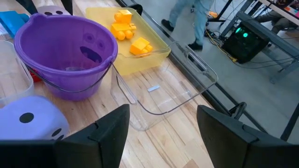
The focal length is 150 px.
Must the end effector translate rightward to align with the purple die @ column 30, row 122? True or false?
false
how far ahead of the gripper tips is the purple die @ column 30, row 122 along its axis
Along where the gripper points, the separation between its tips and the purple die @ column 30, row 122 is 93 mm.
